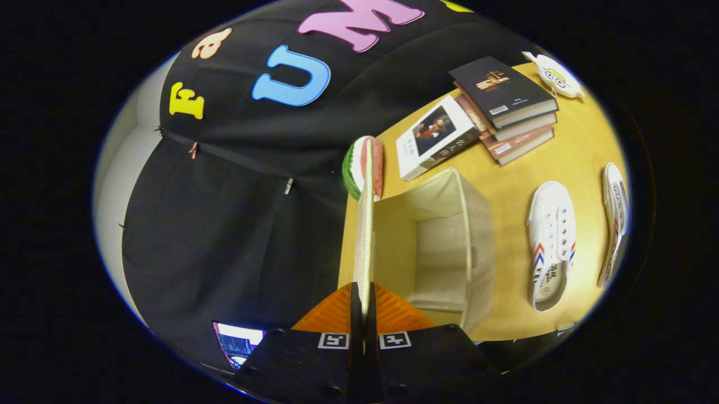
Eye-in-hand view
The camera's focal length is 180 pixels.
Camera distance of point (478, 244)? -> 20.9 cm
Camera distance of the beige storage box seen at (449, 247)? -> 37.5 cm
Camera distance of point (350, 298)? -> 11.4 cm
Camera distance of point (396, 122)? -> 71.8 cm
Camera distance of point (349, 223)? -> 81.6 cm
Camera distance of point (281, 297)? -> 82.0 cm
